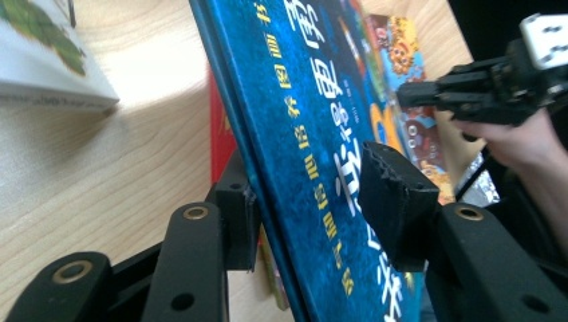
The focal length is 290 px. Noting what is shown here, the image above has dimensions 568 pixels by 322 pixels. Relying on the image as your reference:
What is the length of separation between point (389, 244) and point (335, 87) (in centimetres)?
10.6

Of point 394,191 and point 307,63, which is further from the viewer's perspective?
point 307,63

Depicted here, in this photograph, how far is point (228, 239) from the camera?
0.257 feet

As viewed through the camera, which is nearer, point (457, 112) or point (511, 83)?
point (511, 83)

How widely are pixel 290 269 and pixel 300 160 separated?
0.111 ft

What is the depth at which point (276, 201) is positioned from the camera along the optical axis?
0.263ft

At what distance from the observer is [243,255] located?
8.0 cm

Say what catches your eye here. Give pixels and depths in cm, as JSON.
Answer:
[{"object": "book", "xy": [322, 101], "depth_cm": 13.8}]

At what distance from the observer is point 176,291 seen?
50 mm

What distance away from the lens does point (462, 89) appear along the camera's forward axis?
322 millimetres

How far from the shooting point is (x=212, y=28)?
80 millimetres

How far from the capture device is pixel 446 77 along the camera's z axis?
32.7 cm

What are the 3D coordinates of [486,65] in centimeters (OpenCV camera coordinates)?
(22.2, -10.3, 31.2)

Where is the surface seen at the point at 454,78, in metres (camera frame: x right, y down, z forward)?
(0.192, -0.091, 0.322)

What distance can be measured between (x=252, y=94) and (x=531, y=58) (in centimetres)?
28.9

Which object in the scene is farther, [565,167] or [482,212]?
[565,167]

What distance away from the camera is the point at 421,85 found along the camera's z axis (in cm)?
33.6

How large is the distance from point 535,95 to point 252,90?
1.012 feet
